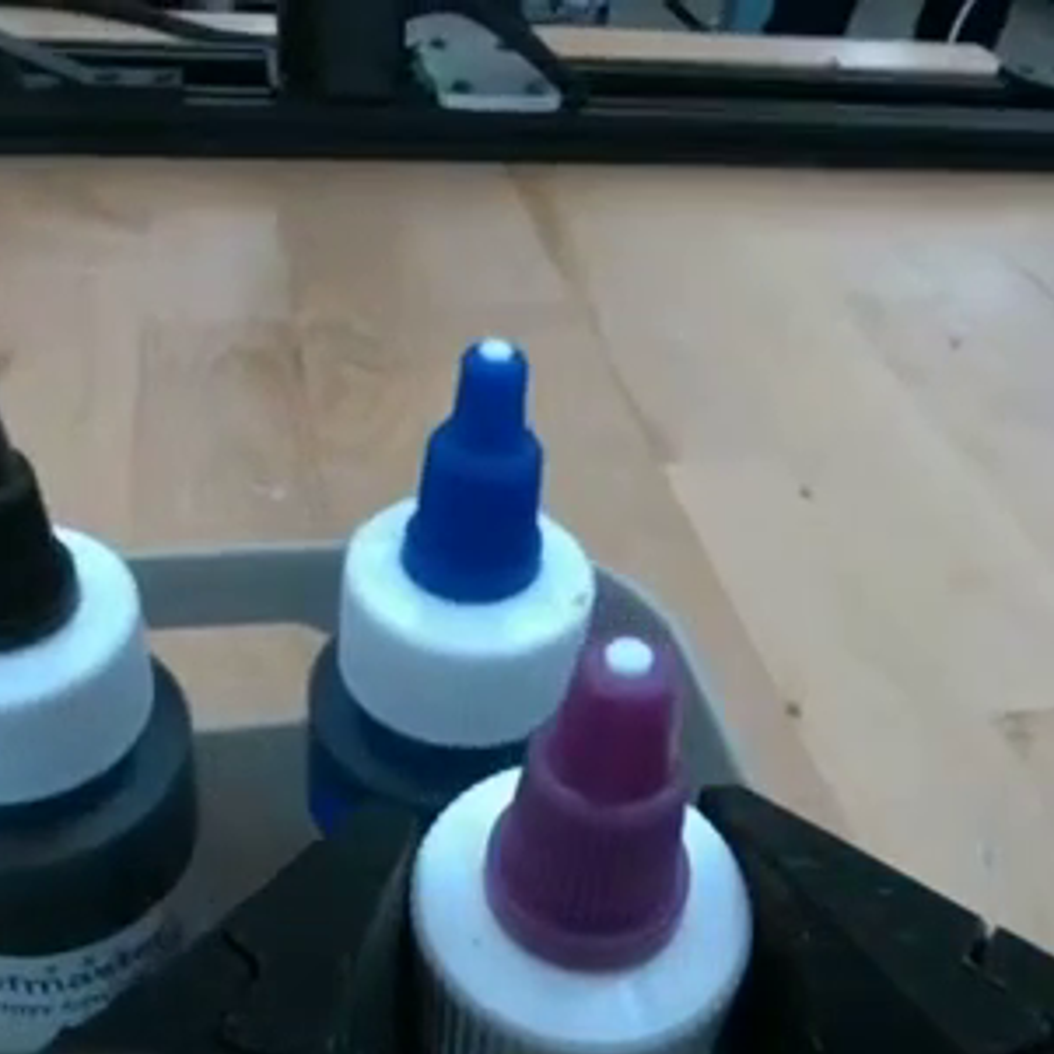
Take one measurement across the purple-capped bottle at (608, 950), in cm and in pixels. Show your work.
True size ≈ 2.5 cm
Edge pixels: (419, 945), (748, 955)
Size in pixels = √((748 - 419)² + (955 - 945)²) = 329 px
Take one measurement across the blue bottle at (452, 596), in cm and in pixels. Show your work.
True size ≈ 2.6 cm
Edge pixels: (344, 567), (587, 634)
Size in pixels = √((587 - 344)² + (634 - 567)²) = 252 px
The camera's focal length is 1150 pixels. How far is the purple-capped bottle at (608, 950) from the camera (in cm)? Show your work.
Distance = focal length × true size / size in pixels = 1150 × 2.5 / 329 = 8.7 cm
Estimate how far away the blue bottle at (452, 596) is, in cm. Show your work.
Distance = focal length × true size / size in pixels = 1150 × 2.6 / 252 = 11.9 cm
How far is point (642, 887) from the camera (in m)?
0.079
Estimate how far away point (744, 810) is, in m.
0.100
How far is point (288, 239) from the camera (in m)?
0.393
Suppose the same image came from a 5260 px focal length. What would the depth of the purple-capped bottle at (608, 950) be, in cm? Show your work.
Distance = focal length × true size / size in pixels = 5260 × 2.5 / 329 = 40.0 cm
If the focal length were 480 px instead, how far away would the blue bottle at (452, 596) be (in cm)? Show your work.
Distance = focal length × true size / size in pixels = 480 × 2.6 / 252 = 5.0 cm
